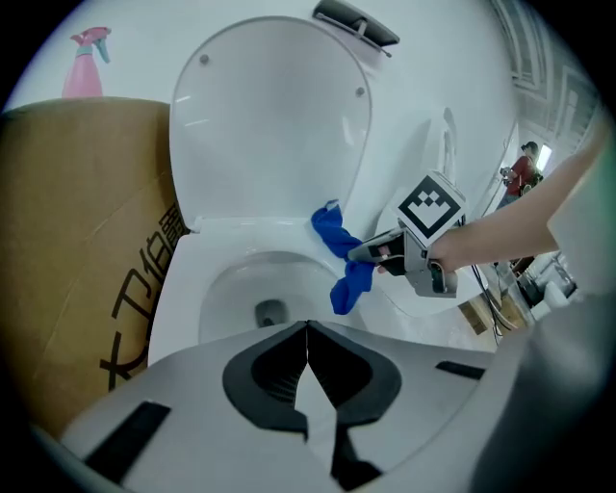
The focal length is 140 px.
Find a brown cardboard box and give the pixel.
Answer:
(88, 242)

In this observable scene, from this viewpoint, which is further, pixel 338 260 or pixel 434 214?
pixel 338 260

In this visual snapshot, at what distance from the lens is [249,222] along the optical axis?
286 mm

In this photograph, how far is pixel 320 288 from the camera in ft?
1.15

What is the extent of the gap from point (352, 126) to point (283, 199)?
0.684 feet

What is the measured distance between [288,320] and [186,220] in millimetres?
355

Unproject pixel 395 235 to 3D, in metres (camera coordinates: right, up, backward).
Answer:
(0.119, 0.018, -0.179)

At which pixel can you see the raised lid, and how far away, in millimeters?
(269,124), 202 millimeters

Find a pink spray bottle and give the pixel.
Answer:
(89, 62)

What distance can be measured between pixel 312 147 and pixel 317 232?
174mm

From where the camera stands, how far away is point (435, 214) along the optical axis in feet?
0.41

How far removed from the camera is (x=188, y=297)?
16.8cm

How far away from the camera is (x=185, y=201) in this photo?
0.22 metres

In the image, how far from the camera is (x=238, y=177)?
0.24m

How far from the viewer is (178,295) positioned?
0.534ft

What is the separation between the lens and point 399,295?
707 mm

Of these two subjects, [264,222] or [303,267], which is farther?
[303,267]

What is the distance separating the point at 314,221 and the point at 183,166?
0.910 feet

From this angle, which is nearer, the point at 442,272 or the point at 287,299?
the point at 442,272

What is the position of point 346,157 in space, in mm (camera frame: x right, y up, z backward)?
(81, 190, -270)
